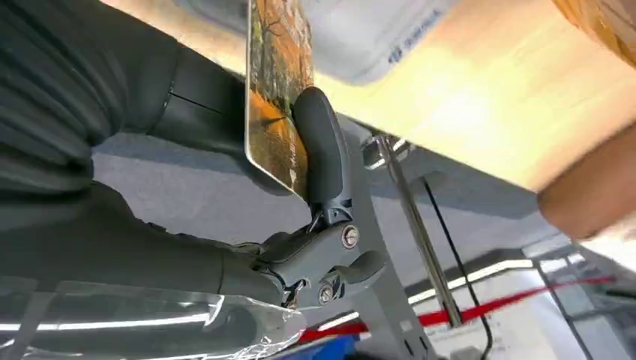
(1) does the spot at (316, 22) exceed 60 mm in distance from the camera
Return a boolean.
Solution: True
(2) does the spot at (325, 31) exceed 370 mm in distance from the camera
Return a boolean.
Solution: False
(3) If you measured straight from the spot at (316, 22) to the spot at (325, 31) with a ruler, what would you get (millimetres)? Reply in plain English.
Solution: About 7 mm.
